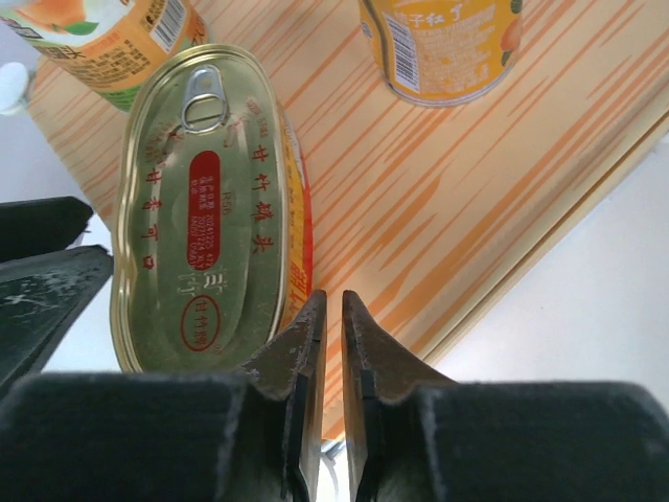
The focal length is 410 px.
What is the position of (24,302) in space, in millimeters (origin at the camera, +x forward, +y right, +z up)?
(138, -107, -18)

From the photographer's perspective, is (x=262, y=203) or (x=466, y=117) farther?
(x=466, y=117)

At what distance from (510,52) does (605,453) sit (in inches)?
6.77

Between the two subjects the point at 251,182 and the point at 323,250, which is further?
the point at 323,250

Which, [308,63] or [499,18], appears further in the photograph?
[308,63]

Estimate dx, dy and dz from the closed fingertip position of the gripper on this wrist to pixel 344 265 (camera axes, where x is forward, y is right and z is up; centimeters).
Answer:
(2.7, 0.5, 1.1)

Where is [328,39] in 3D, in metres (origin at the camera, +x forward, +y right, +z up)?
(0.210, -0.005, 0.110)

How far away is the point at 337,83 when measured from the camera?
203mm

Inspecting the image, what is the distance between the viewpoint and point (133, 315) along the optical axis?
15.1 cm

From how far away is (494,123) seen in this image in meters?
0.173

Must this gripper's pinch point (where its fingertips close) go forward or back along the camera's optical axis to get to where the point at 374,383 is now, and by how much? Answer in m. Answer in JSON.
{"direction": "back", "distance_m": 0.079}

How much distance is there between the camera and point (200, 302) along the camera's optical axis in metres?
0.146

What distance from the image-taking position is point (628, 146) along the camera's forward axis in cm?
15.2

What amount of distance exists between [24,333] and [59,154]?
0.462 ft

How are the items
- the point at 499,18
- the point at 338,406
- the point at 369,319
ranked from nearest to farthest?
the point at 369,319 → the point at 499,18 → the point at 338,406

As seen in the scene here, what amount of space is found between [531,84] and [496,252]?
0.076 m

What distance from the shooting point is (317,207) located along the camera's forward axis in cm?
18.8

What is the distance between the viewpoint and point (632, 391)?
0.113 ft

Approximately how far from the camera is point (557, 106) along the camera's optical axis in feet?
0.544

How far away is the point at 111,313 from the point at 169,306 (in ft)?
0.075

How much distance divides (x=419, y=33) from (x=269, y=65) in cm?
10.3

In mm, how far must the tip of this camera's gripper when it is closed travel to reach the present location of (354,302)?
23

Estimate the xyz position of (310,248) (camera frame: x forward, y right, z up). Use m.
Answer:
(0.174, -0.011, 0.001)

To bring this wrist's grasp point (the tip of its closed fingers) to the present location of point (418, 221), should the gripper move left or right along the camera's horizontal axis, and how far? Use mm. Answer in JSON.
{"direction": "right", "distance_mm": 36}

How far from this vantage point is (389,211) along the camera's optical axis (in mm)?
177

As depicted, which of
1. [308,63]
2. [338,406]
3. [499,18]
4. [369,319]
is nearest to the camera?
[369,319]

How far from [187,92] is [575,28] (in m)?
0.168
